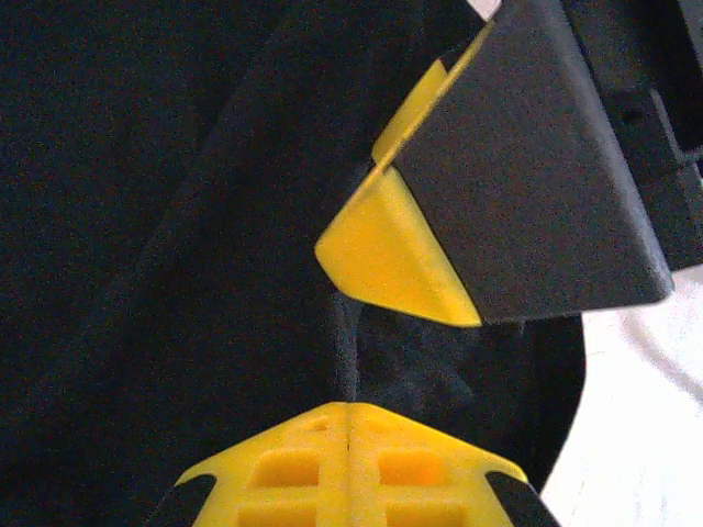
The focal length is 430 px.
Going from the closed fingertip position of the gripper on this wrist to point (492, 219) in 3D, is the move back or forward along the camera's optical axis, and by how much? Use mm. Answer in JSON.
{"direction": "back", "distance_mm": 19}

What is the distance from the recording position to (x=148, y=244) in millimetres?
158

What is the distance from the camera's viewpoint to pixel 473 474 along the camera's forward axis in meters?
0.062

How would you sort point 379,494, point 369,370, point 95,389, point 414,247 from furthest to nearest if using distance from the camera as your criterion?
point 369,370
point 95,389
point 414,247
point 379,494

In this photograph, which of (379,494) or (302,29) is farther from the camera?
(302,29)

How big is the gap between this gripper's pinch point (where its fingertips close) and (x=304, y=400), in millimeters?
72

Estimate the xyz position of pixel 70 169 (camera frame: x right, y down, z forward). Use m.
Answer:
(-0.105, -0.036, 0.163)

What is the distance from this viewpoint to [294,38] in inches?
7.26

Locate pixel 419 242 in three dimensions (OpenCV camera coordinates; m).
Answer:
(0.013, -0.004, 0.078)

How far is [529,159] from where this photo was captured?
69mm

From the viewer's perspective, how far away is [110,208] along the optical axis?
163 mm

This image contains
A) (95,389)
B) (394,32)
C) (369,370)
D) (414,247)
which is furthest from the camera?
(394,32)

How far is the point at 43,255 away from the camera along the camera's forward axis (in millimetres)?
153

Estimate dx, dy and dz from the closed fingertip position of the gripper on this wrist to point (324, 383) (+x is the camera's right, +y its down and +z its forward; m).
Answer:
(-0.009, 0.010, 0.070)

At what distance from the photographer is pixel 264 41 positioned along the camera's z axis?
19.3cm

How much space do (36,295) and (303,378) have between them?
9.8 cm

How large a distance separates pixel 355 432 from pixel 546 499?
0.163m

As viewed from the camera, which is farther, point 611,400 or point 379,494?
point 611,400

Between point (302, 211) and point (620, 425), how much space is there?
0.623ft

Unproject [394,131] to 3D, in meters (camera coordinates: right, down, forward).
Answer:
(0.018, -0.048, 0.153)

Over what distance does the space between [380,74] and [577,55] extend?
14.4 cm

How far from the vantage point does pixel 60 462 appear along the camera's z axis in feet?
0.458

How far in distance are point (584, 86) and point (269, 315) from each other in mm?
130

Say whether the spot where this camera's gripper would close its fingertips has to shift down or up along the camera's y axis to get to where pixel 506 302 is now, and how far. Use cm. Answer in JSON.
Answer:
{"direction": "up", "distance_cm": 2.8}

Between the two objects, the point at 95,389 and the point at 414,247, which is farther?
the point at 95,389

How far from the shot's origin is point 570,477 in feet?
0.647

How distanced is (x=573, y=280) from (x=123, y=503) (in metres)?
0.153
